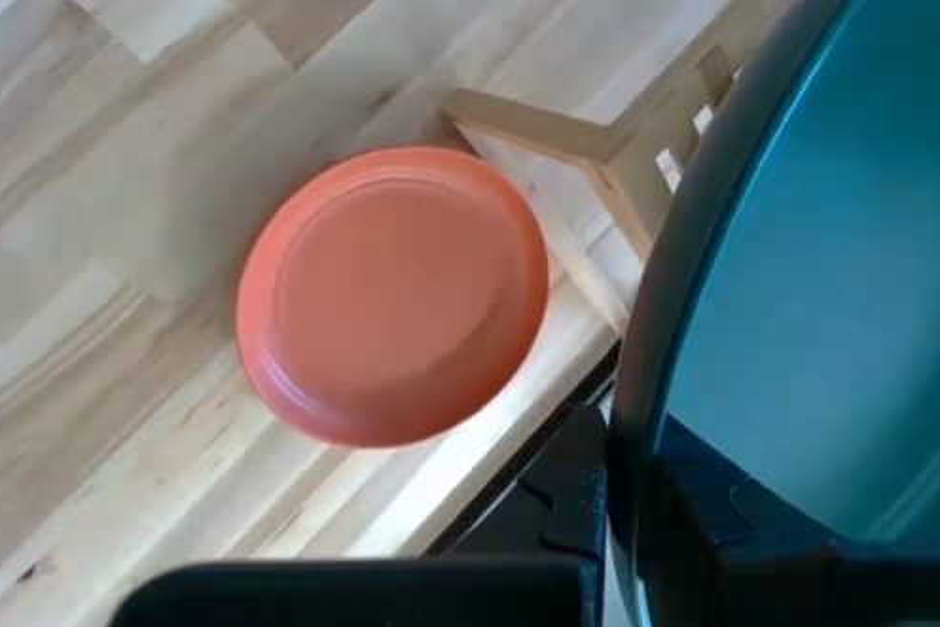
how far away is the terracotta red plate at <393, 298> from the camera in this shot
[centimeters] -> The terracotta red plate at <393, 298> sits about 39 cm away.
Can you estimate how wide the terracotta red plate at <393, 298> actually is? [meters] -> About 0.19 m across.
